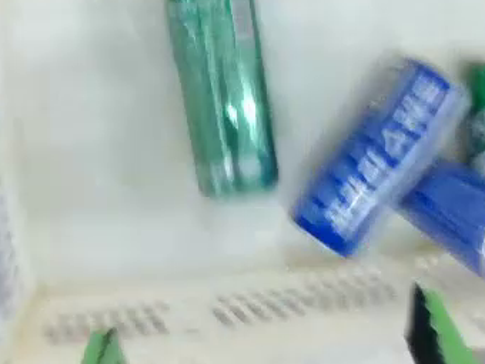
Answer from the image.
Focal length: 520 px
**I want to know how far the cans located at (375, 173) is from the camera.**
Approximately 30.9 cm.

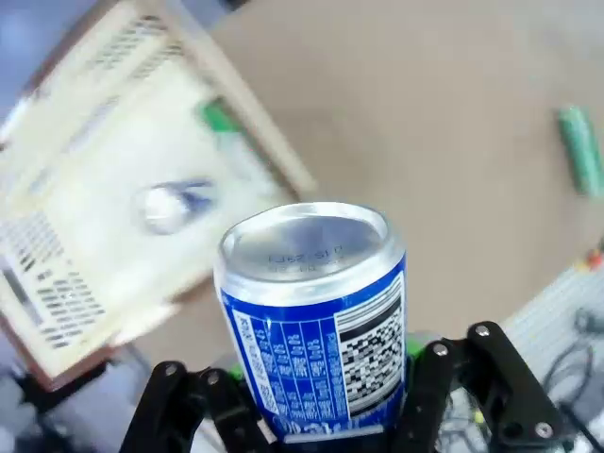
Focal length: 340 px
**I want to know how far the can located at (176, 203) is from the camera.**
Approximately 44.3 cm.

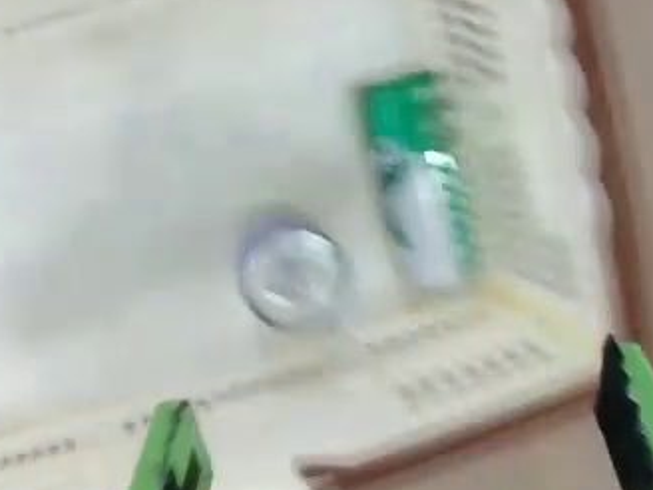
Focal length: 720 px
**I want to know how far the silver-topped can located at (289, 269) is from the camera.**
Approximately 32.9 cm.

